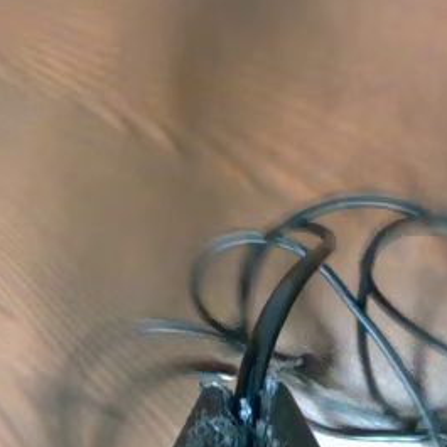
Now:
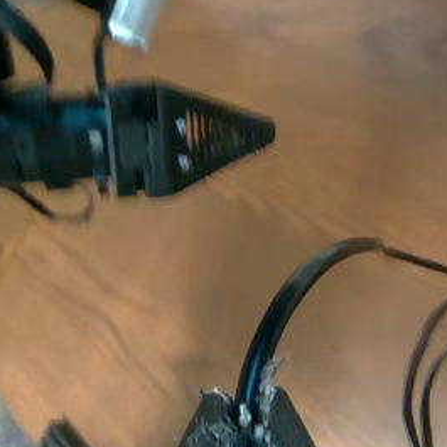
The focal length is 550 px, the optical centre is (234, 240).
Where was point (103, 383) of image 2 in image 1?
out of view
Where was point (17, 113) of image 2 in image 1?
moved
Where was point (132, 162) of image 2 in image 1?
out of view
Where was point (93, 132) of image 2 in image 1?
out of view
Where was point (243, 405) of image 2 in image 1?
on the gripper
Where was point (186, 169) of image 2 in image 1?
moved
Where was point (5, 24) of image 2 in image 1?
moved
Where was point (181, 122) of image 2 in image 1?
out of view
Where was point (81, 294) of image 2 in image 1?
out of view
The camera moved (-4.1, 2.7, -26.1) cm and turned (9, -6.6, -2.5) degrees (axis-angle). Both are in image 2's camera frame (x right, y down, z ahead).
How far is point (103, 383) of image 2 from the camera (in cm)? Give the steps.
In image 1: out of view, so can't triangulate
Depth ≈ 75.0 cm
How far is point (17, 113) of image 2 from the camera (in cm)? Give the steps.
In image 1: it moved, so can't triangulate
Depth ≈ 31.2 cm
